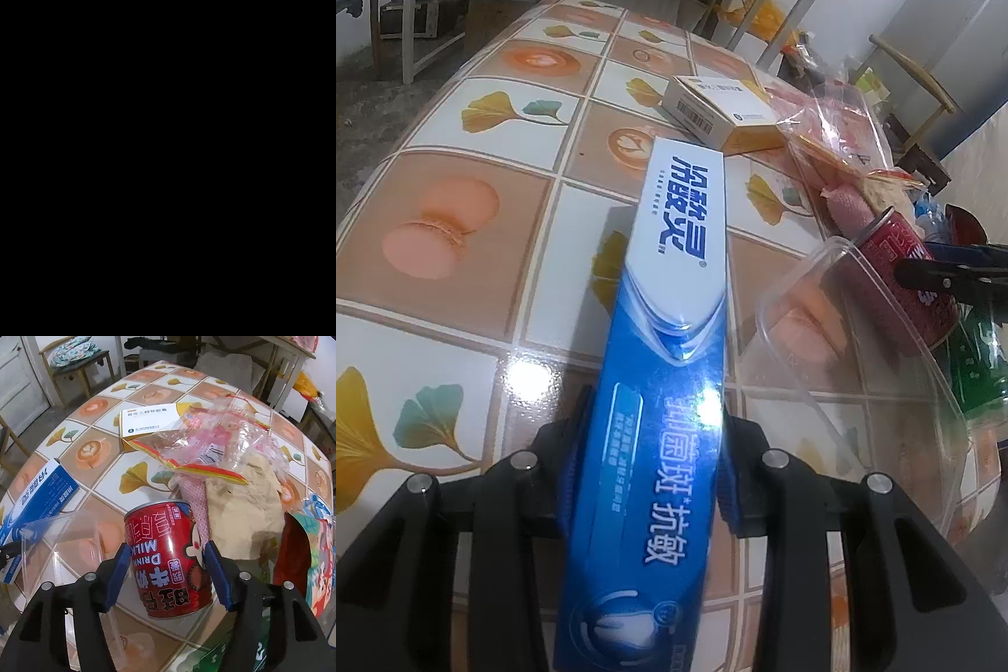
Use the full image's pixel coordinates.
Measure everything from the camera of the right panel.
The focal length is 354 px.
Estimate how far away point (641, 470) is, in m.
0.077
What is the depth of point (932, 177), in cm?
110.1
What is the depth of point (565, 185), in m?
0.172
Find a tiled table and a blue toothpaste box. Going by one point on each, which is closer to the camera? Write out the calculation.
Tiled table: pixel (465, 262), depth ≈ 13.0 cm
Blue toothpaste box: pixel (666, 355), depth ≈ 9.5 cm
Comparison: 9.5 < 13.0
Closer to the camera: blue toothpaste box
